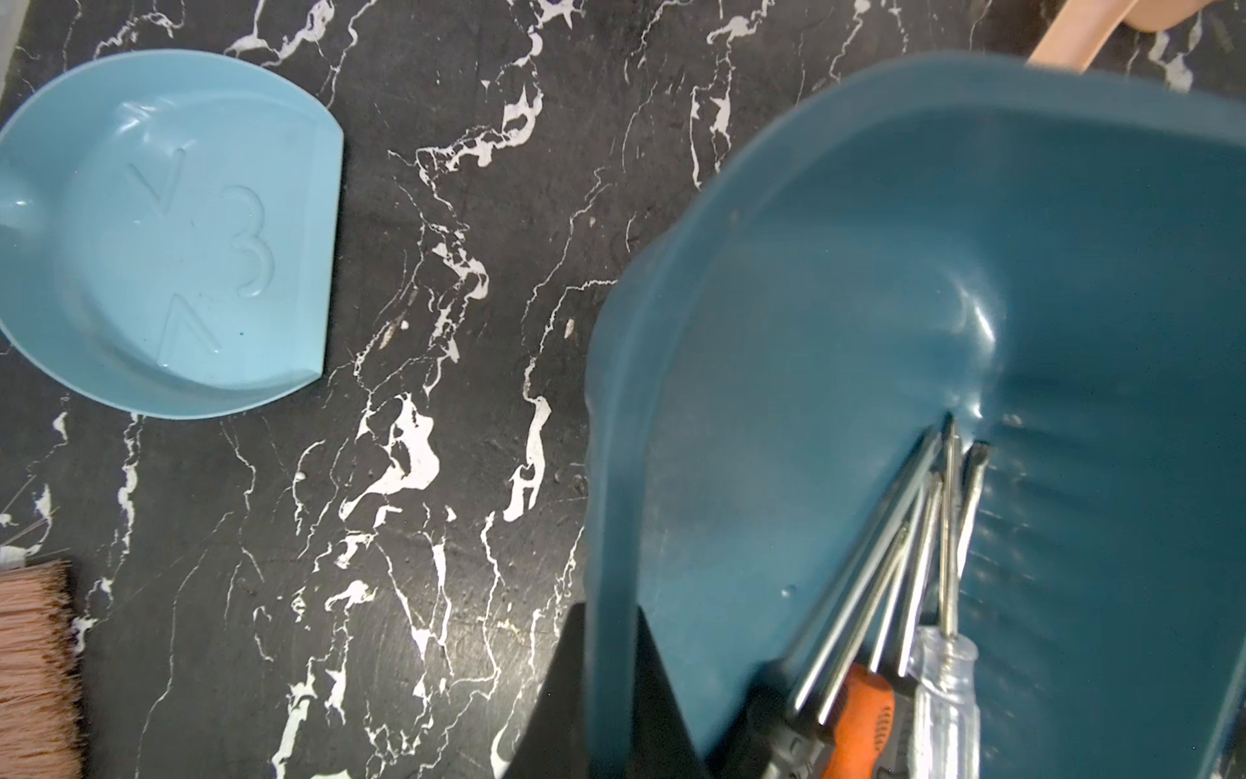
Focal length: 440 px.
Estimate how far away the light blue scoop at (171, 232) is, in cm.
18.1
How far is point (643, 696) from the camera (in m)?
0.068
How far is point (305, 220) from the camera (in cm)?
19.8
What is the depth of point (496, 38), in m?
0.204
